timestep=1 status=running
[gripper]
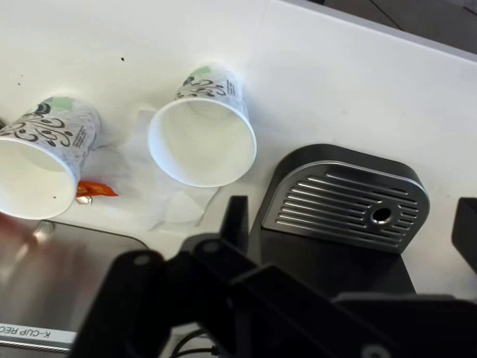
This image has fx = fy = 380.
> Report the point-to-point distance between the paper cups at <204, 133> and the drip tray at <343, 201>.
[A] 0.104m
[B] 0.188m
[B] 0.188m
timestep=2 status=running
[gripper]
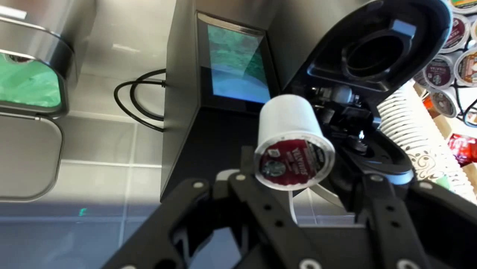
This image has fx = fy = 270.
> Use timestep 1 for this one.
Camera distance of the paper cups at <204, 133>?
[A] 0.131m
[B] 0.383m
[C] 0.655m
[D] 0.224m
[B] 0.383m
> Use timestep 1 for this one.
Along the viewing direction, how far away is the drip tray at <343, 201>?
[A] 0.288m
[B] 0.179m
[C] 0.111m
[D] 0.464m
[D] 0.464m
